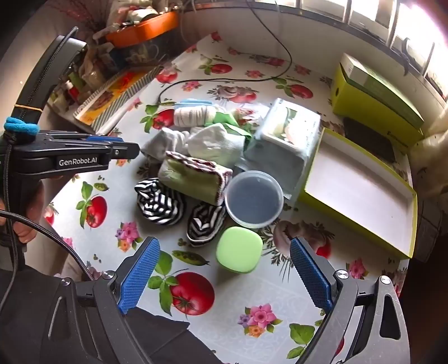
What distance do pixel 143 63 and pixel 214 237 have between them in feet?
2.258

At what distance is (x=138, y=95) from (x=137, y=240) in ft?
1.444

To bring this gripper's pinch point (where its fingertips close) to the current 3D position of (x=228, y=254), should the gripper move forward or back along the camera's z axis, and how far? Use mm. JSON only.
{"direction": "forward", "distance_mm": 48}

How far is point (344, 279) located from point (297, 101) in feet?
1.331

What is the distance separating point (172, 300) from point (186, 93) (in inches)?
17.67

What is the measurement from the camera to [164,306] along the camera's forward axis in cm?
20.7

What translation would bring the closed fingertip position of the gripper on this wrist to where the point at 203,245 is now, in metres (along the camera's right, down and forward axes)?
(-0.031, 0.044, 0.112)

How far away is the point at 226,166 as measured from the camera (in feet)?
0.858

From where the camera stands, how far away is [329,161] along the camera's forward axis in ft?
0.912

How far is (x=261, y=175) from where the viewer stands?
0.695ft

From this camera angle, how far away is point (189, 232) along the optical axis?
0.237m

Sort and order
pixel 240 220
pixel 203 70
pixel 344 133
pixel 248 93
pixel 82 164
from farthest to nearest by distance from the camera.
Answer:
pixel 203 70
pixel 248 93
pixel 344 133
pixel 240 220
pixel 82 164

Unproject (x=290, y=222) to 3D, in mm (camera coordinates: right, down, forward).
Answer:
(102, 48, 243)

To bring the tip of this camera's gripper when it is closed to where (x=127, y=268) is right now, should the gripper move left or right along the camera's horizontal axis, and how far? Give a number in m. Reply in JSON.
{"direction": "left", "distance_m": 0.054}

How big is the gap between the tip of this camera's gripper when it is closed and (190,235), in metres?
0.119

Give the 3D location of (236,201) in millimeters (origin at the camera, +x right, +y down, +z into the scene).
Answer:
(16, 13, 203)

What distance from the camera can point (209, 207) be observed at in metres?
0.241

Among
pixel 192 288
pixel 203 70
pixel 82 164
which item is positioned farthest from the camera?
pixel 203 70

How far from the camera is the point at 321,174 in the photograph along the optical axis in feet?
0.878

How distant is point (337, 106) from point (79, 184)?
650mm

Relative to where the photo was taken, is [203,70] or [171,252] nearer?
[171,252]

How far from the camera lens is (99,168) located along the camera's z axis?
0.361 feet

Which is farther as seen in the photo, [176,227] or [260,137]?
[176,227]

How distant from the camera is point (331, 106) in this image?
13.50 inches

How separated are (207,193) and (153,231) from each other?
114 mm

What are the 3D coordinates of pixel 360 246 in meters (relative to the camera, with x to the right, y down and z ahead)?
(0.230, 0.095, 0.212)

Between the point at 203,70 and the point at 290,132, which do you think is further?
the point at 203,70
